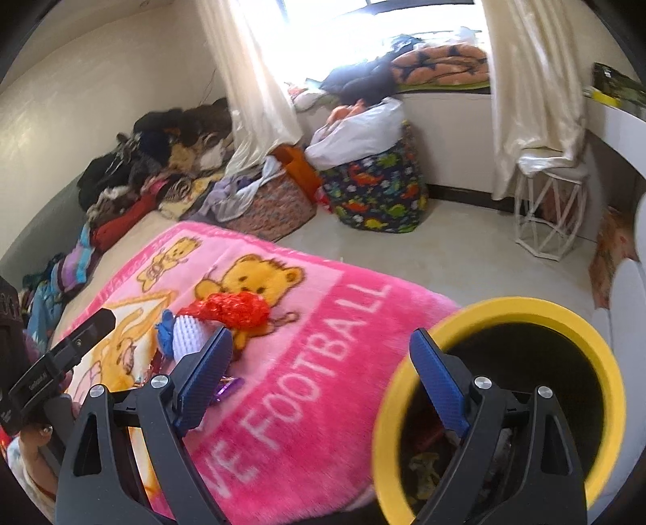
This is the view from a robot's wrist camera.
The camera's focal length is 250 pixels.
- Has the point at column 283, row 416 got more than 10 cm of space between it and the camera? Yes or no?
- Yes.
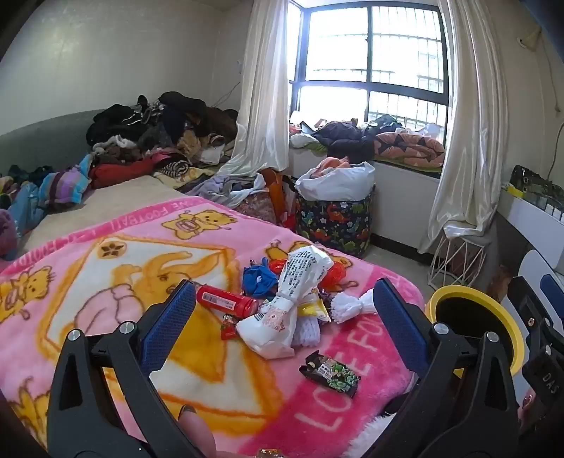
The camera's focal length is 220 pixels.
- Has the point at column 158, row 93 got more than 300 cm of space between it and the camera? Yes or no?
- No.
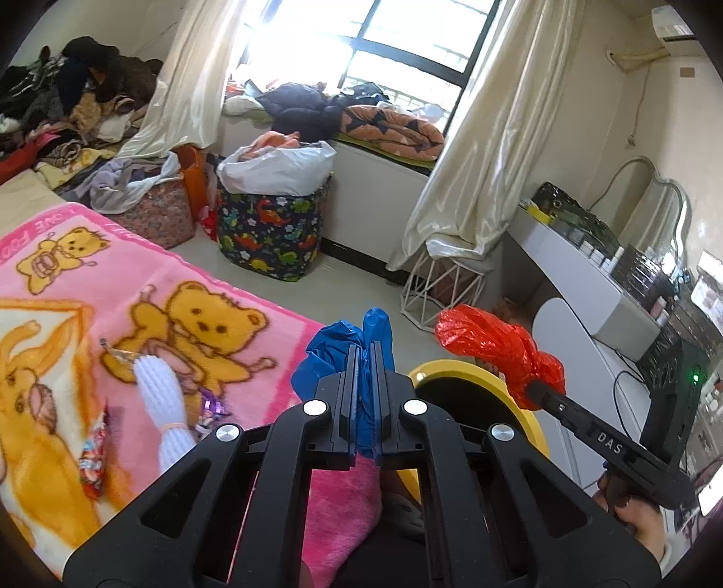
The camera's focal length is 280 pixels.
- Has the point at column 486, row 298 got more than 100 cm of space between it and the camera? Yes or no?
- Yes.
